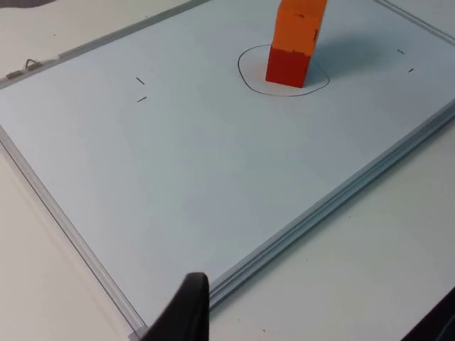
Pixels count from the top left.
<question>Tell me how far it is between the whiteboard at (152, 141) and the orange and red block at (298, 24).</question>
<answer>Close to 21.1 centimeters.</answer>
